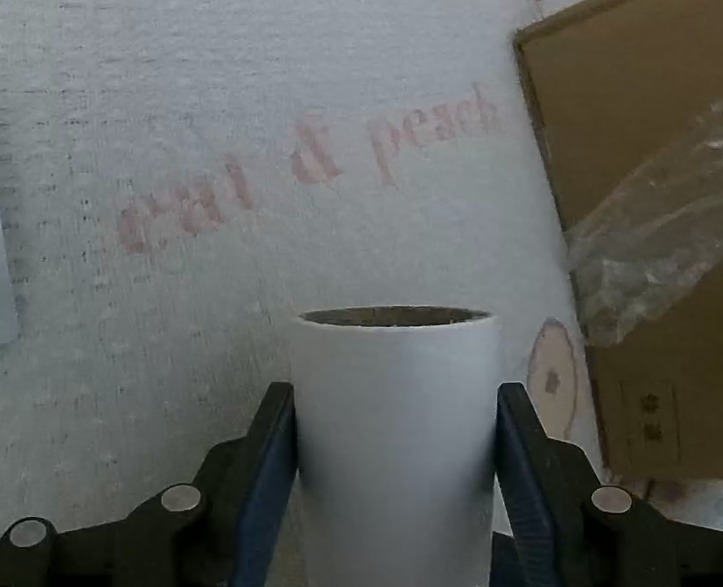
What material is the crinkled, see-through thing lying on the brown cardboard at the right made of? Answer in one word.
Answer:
Plastic
Please report the distance between the lens and the spot at pixel (38, 362).
Answer:
4.2 inches
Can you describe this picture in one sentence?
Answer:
A black two-fingered gripper holds a white cylinder over a pale textured cloth with faded reddish lettering, with a brown cardboard piece and clear plastic at the right.
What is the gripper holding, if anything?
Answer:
A white hollow cylinder
